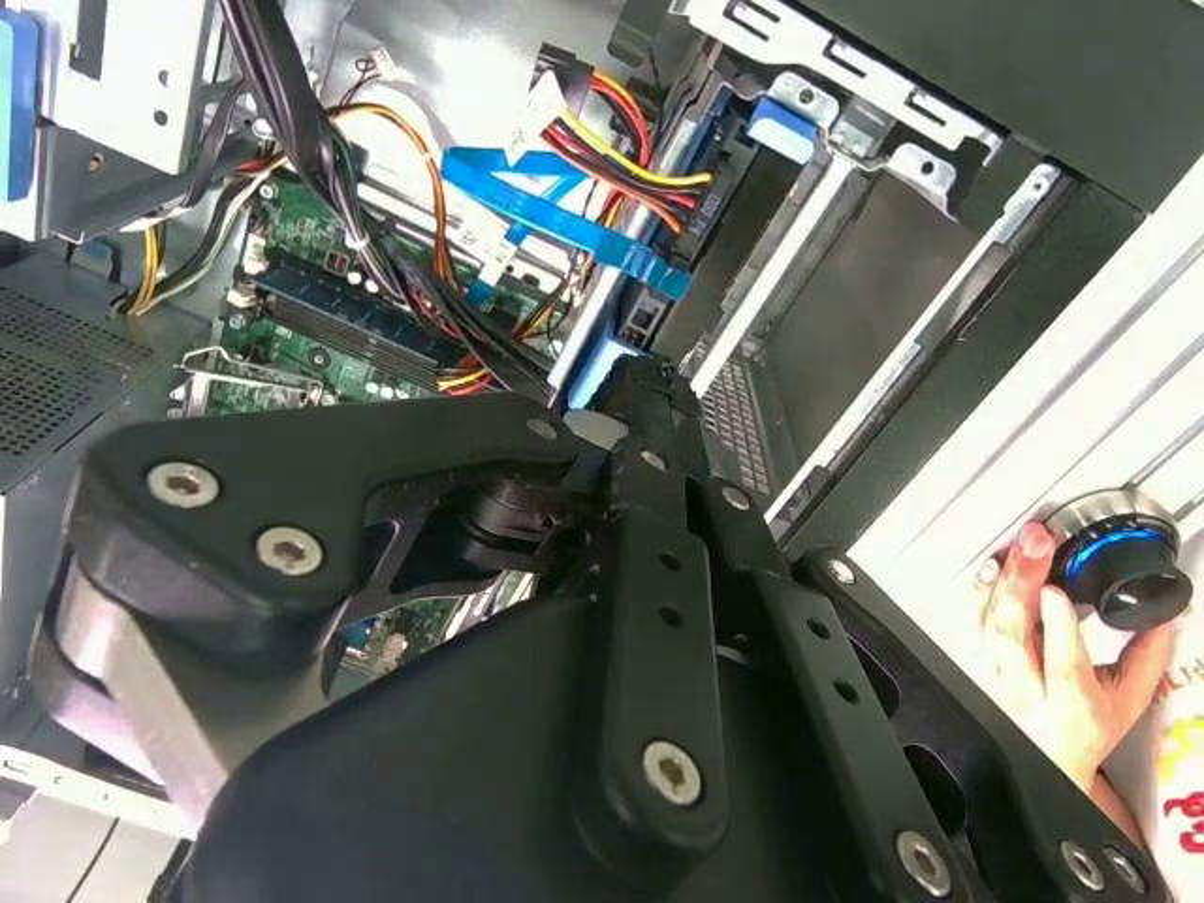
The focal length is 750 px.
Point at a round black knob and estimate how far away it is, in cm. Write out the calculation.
Pixel: (1114, 563)
Edges: (1098, 494), (1135, 630)
Size in the image = sqrt((1135 - 1098)^2 + (630 - 494)^2) = 141 px
Real size ≈ 7.5 cm
Depth = focal length * real size / size in the image = 750 * 7.5 / 141 = 39.9 cm
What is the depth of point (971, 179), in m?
0.178
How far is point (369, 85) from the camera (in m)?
0.322
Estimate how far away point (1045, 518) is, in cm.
43.2
